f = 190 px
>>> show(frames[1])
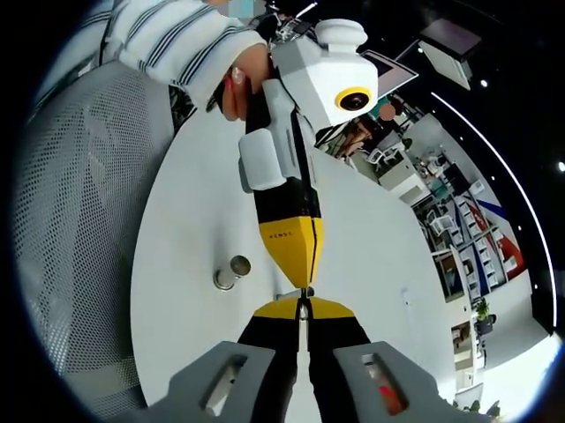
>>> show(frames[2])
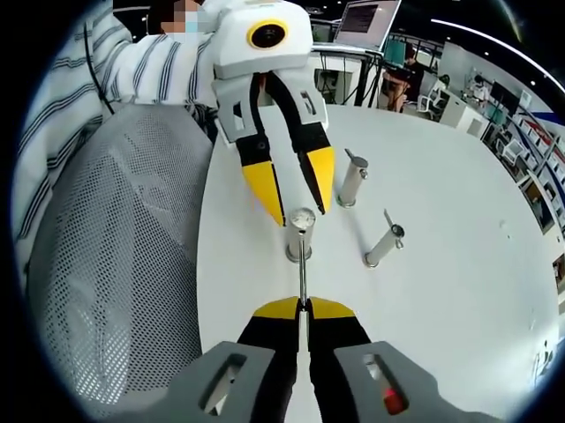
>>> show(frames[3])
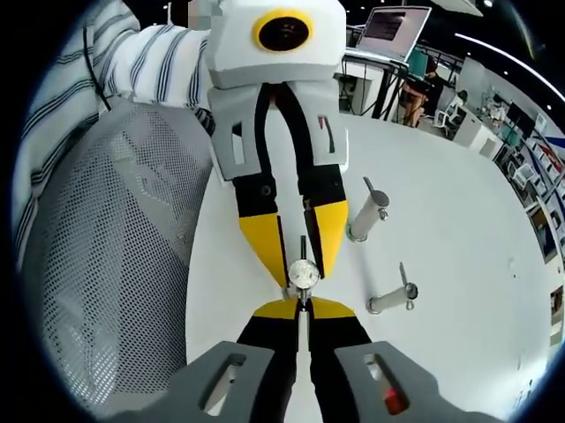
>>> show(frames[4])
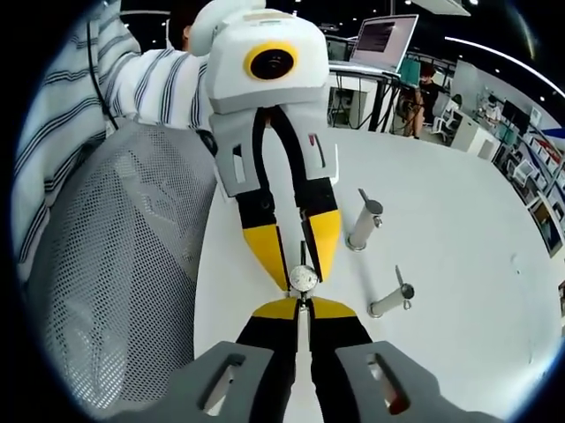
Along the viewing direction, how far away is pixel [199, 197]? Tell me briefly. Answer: Somewhere near 252 mm.
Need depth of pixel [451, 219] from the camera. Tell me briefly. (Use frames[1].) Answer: The camera is 3260 mm from pixel [451, 219].
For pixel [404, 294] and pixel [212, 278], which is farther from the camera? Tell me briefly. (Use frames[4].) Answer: Pixel [212, 278] is further away.
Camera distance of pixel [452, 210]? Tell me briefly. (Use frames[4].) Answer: The camera is 264 mm from pixel [452, 210].
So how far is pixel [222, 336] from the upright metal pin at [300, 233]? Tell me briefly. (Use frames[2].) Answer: Approximately 120 mm.
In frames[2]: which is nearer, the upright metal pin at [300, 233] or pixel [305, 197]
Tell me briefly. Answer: The upright metal pin at [300, 233] is closer.
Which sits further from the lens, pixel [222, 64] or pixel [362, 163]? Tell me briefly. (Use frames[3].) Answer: Pixel [362, 163].
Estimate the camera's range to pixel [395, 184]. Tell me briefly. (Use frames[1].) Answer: Roughly 2949 mm from the viewpoint.
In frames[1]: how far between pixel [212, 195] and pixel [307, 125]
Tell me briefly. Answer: They're about 173 mm apart.
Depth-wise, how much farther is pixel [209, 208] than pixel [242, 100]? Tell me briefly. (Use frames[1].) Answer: Roughly 123 mm.
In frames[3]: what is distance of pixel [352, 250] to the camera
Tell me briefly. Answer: Pixel [352, 250] sits about 194 mm away.
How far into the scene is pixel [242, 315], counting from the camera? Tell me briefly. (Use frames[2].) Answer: Depth: 150 mm.
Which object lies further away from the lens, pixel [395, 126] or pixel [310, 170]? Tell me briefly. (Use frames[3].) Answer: pixel [395, 126]
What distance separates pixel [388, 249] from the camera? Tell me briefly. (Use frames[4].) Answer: Looks like 210 mm.
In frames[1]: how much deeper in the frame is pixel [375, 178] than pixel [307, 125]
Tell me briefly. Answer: Pixel [375, 178] is 3043 mm farther back.
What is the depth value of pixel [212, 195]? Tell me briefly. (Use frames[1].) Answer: 248 mm.
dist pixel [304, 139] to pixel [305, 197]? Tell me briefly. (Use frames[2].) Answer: Straight line: 112 mm.
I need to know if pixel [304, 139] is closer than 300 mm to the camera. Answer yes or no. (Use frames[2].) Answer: yes
